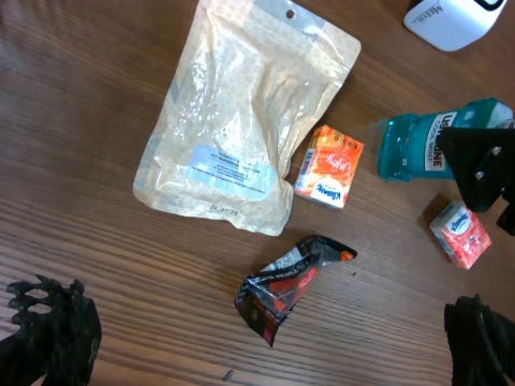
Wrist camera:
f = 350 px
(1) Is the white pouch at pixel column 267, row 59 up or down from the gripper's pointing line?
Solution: Up.
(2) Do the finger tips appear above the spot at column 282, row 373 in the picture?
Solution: Yes.
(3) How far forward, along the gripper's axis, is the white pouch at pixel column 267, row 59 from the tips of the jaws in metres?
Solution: 0.270 meters.
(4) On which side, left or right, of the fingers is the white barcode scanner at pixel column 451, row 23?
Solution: Right.
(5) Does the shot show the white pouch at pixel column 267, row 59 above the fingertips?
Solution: Yes.
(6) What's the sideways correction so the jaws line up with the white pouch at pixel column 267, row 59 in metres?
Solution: 0.008 meters to the left.
